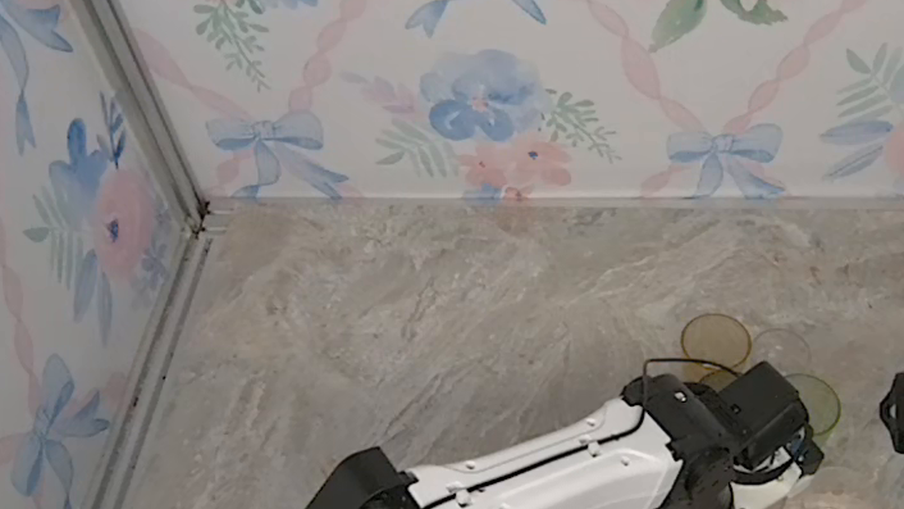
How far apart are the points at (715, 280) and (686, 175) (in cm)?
16.4
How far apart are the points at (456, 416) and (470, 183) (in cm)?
35.6
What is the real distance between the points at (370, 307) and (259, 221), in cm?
22.6
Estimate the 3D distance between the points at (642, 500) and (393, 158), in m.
0.763
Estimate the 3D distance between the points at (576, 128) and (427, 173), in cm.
21.0
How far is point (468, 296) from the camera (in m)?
1.154
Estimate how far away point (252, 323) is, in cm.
112.7
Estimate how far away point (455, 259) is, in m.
1.197
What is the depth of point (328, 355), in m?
1.097
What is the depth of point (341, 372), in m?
1.081
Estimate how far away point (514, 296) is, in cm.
115.5
